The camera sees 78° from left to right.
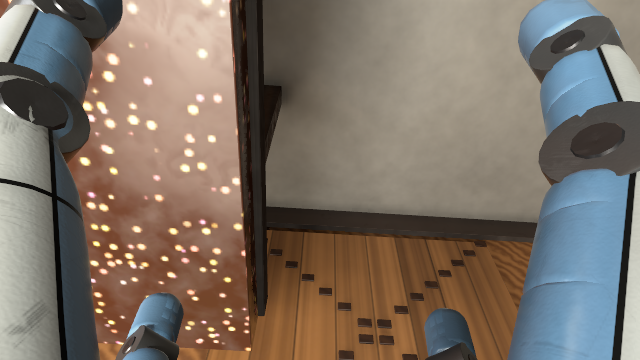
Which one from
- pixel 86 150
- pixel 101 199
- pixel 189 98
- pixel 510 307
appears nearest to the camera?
pixel 189 98

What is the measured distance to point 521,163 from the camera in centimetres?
130.0

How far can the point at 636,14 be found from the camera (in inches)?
41.20

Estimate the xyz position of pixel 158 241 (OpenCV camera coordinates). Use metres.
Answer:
(-0.183, 0.070, 0.448)

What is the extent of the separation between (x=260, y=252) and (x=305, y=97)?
0.743 metres

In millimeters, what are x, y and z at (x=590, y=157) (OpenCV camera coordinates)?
(41, -3, 60)

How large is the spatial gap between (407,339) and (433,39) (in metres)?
0.797

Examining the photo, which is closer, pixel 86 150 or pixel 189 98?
pixel 189 98

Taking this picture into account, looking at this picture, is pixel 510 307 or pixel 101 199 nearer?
pixel 101 199

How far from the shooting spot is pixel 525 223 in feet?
4.670

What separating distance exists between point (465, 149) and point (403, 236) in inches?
13.91

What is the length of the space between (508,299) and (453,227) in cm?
32.5

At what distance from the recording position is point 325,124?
1.239 metres

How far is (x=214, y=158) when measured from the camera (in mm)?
387

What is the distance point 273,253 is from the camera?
3.932 feet

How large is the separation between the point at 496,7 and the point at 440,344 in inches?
43.79

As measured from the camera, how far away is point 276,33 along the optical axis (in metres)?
1.092

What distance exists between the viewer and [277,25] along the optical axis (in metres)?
1.081

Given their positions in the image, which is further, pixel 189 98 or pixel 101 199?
pixel 101 199

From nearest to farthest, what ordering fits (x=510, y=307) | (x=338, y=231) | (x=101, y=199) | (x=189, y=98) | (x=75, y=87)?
1. (x=75, y=87)
2. (x=189, y=98)
3. (x=101, y=199)
4. (x=510, y=307)
5. (x=338, y=231)

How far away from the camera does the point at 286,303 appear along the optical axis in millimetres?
1051

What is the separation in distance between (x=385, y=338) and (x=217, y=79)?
0.830 metres

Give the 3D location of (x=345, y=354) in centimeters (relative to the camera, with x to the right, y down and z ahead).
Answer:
(6.0, 41.1, 93.2)
